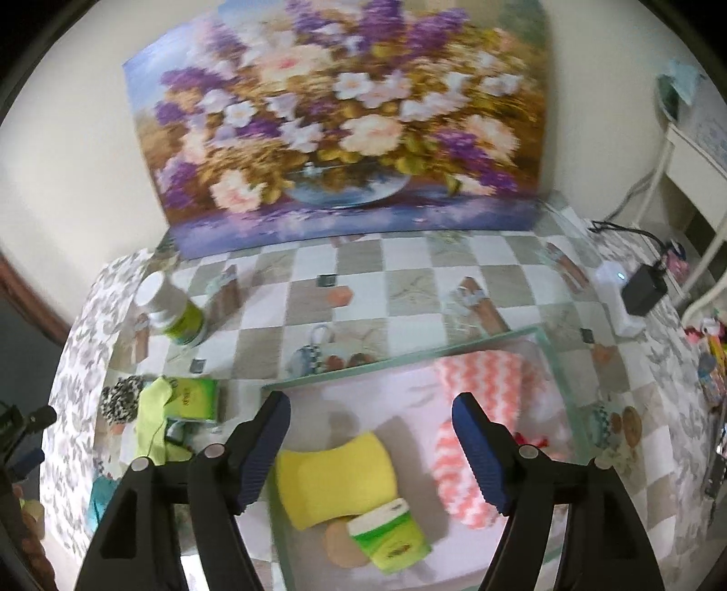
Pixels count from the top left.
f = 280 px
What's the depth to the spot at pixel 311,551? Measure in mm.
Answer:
191 mm
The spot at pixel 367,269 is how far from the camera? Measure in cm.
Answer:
36.2 cm
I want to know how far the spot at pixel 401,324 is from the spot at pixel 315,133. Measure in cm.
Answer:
26.7 cm
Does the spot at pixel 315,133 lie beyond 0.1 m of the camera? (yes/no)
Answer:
yes
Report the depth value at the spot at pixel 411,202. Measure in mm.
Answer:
366 mm
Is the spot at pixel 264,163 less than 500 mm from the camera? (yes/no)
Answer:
yes
